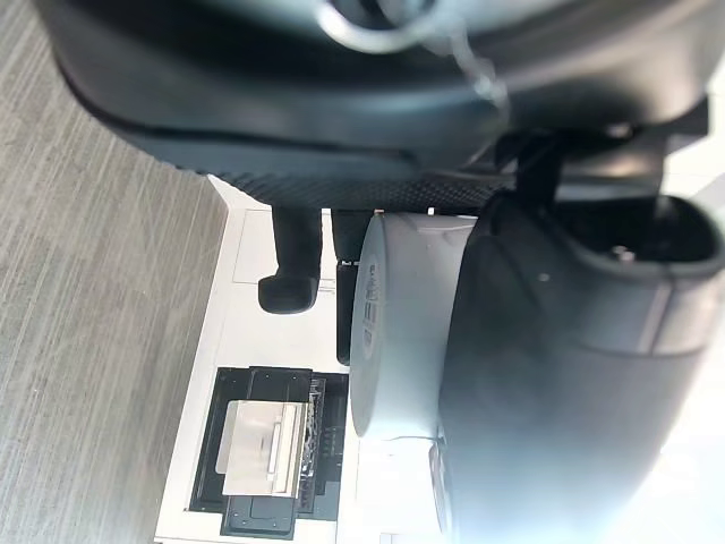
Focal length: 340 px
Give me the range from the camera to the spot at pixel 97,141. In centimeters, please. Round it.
103
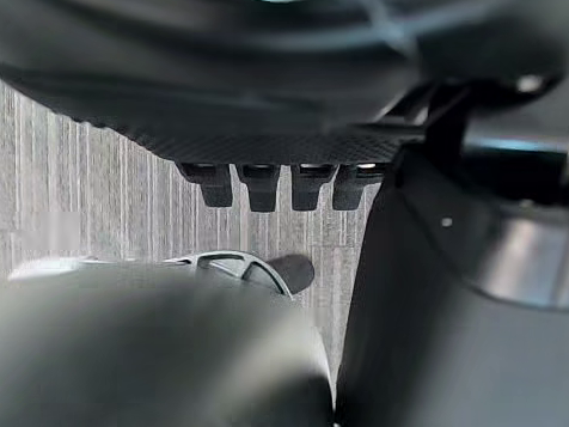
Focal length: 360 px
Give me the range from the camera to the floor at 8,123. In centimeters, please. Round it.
62
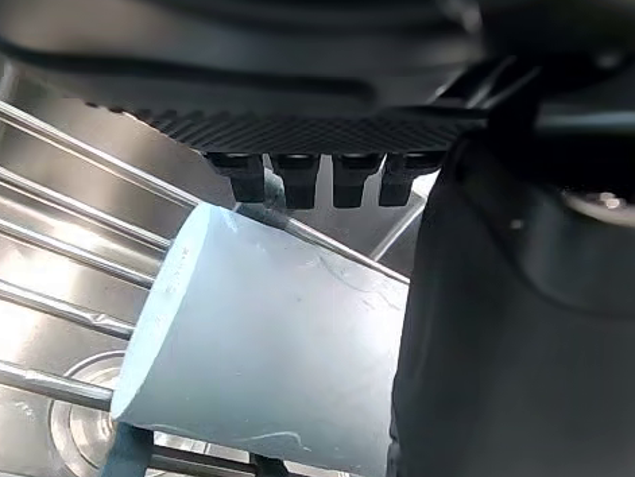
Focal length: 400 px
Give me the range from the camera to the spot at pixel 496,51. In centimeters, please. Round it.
5
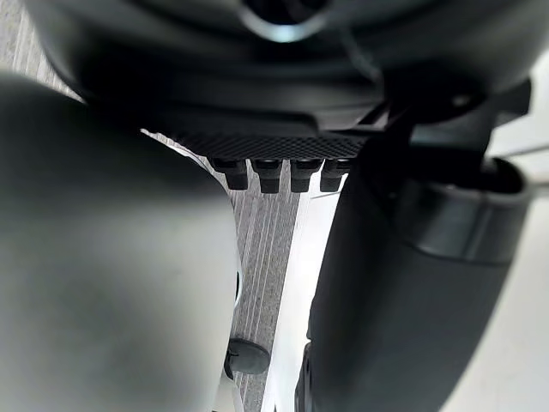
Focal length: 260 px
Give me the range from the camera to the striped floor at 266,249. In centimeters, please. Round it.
64
